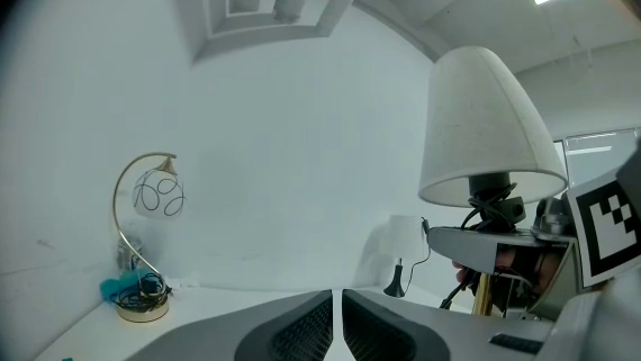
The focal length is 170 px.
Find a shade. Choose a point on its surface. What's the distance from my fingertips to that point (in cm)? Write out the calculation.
Where the fingertips would meet: at (352, 282), depth: about 11.0 cm
Shade: at (403, 240), depth: about 66.8 cm
Forward = object depth - fingertip depth = 66.8 - 11.0 = 55.8 cm
Right of the fingertips: about 24.8 cm
Down from the fingertips: about 9.4 cm
Total distance = sqrt(forward^2 + right^2 + down^2) = sqrt(55.8^2 + 24.8^2 + 9.4^2) = 61.8 cm
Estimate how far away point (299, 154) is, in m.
0.65
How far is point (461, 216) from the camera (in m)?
1.20
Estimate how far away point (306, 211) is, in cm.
66.7
